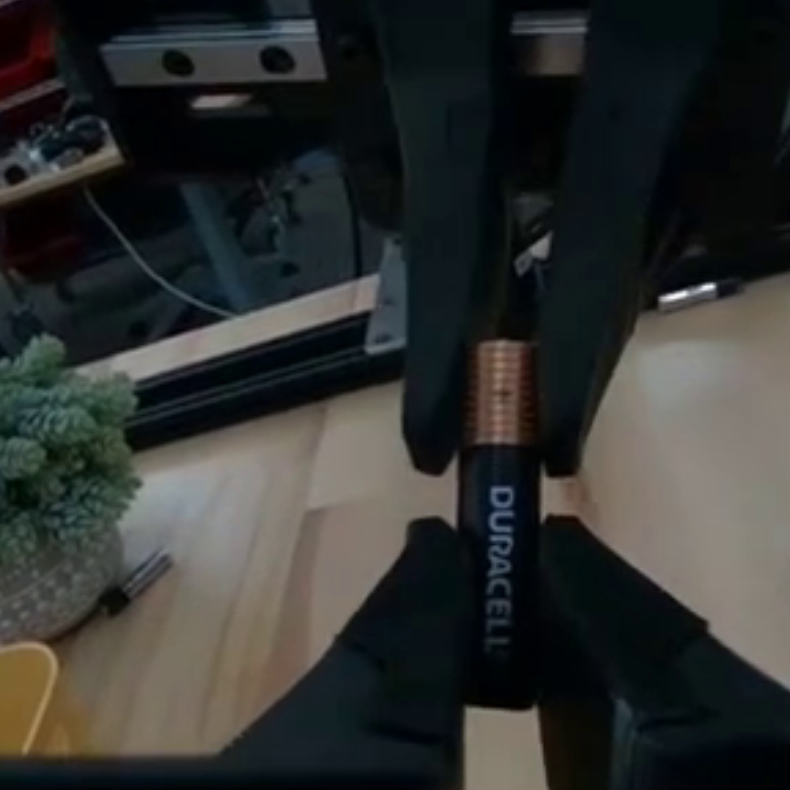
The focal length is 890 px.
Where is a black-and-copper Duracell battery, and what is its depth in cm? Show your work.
Pixel: (497, 459)
Opposite edges: (499, 341), (499, 706)
Apparent size = 706 - 341 = 365 px
Physical size ~ 4.1 cm
Depth = focal length * physical size / apparent size = 890 * 4.1 / 365 = 10.0 cm
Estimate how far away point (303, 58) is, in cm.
16.1
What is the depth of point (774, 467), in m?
0.373
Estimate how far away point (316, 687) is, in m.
0.066
